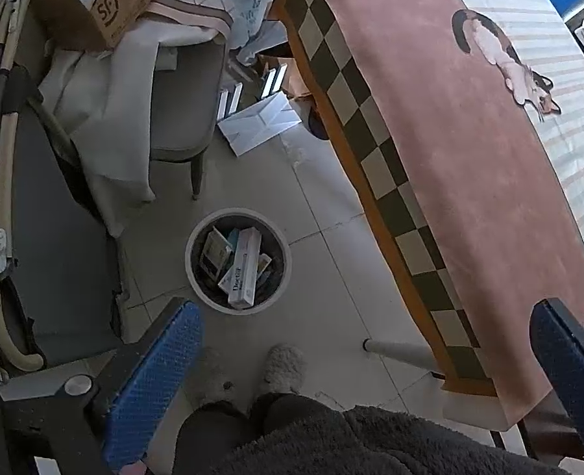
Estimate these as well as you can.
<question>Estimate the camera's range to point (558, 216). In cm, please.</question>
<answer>60.2 cm</answer>
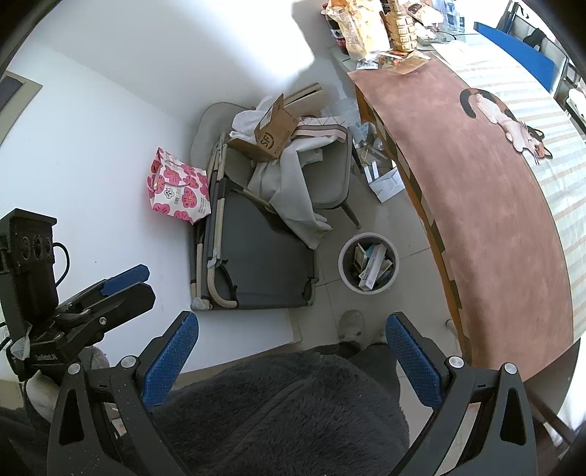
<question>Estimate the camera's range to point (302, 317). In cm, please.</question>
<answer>121.0 cm</answer>
